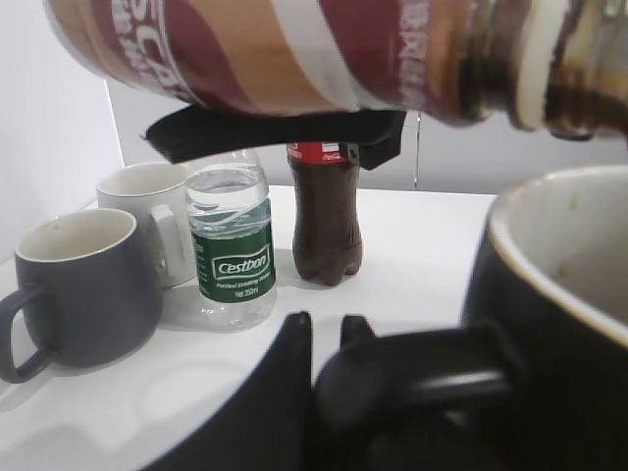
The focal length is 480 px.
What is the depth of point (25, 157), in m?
0.50
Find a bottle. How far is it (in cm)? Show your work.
Location: (228, 191)
Edge pixels: (194, 246), (271, 237)
Span in the image = sqrt((271 - 194)**2 + (246 - 237)**2) = 78 px
Physical span ~ 5.5 cm
Depth = focal length * physical span / span in the image = 480 * 5.5 / 78 = 33.8 cm
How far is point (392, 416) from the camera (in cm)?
7.2
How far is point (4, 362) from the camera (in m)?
0.29
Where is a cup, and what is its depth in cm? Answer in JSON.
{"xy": [162, 206], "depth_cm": 38.8}
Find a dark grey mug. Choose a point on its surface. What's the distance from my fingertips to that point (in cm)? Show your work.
Where the fingertips would meet: at (323, 345), depth ~ 12.0 cm
Dark grey mug: at (88, 294), depth ~ 31.2 cm
Forward = object depth - fingertip depth = 31.2 - 12.0 = 19.2 cm
Right of the fingertips ~ -14.7 cm
Down from the fingertips ~ 1.7 cm
Straight-line distance = sqrt(forward**2 + right**2 + down**2) = sqrt(19.2**2 + (-14.7)**2 + 1.7**2) = 24.2 cm
